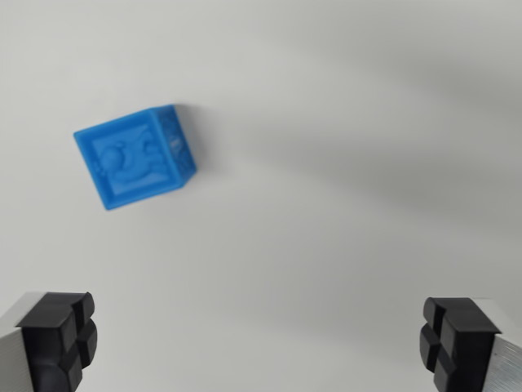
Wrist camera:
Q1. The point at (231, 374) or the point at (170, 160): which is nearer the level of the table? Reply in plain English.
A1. The one that's lower is the point at (231, 374).

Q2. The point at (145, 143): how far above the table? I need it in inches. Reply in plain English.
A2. Relative to the table, the height of the point at (145, 143) is 1.9 inches.

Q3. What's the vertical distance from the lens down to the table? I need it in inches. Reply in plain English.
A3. The lens's height over the table is 12.4 inches.

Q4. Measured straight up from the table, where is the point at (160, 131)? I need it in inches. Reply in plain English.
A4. Measured up from the table, the point at (160, 131) is at 2.0 inches.

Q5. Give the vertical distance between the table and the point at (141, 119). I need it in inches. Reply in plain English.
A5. Relative to the table, the height of the point at (141, 119) is 2.0 inches.

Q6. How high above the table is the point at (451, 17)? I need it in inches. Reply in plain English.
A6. The point at (451, 17) is 0.0 inches above the table.

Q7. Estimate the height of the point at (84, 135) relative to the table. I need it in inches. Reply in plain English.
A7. Relative to the table, the height of the point at (84, 135) is 2.0 inches.

